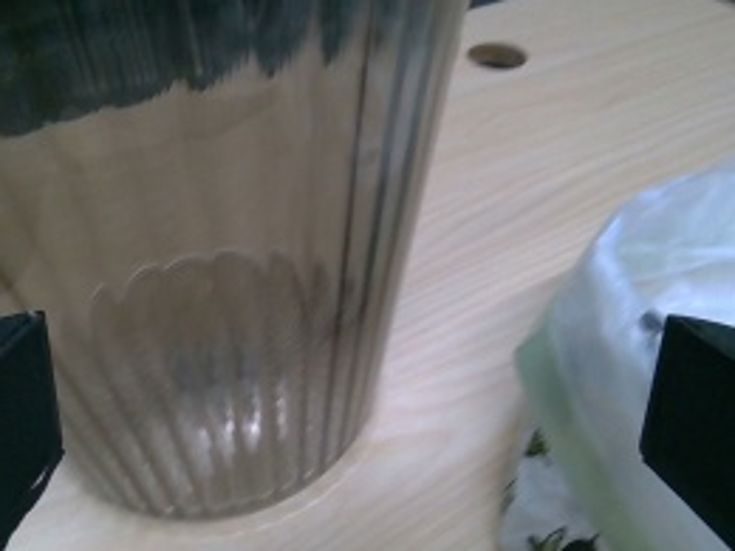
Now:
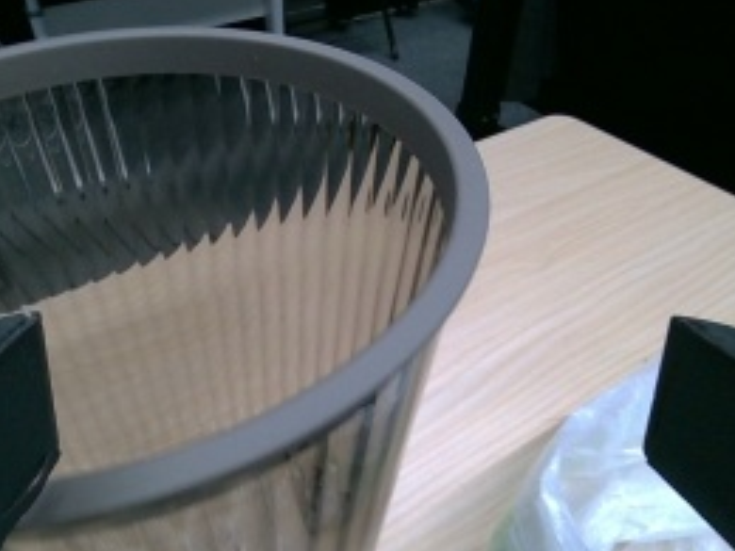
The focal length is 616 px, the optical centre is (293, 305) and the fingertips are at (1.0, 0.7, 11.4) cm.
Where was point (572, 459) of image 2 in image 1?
[629, 254]
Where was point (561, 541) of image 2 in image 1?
[618, 296]
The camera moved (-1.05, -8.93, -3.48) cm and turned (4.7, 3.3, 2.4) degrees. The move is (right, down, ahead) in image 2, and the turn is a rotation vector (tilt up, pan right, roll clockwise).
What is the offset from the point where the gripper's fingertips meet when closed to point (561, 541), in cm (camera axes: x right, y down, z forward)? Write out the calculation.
Same point in image 1: (618, 296)
Lens distortion: small
Without the rotation = (618, 296) rotated by (-4.7, -3.3, -2.4) degrees = (575, 334)
Shift in y = 334 - 541 = -207 px
Pixels from centre = 334 - 305 = 29 px
Depth = (focal length * move down - pixels from centre * move ahead) / shift = (616 * (-8.93) - 29 * (-3.48)) / (-207) = (-5500.88 - (-100.92)) / (-207) = -5399.96 / (-207) = 26.1 cm
Right of the camera = (x - centre x) * depth / focal length = (561 - 293) * 26.1 / 616 = 11.4 cm
Down from the camera = (y - centre y) * depth / focal length = (541 - 305) * 26.1 / 616 = 10.0 cm
Offset = (right, down, depth) - fingertips = (11.4, 10.0, 26.1) - (1.0, 0.7, 11.4) = (10.4, 9.3, 14.7) cm
Between the fingers? no
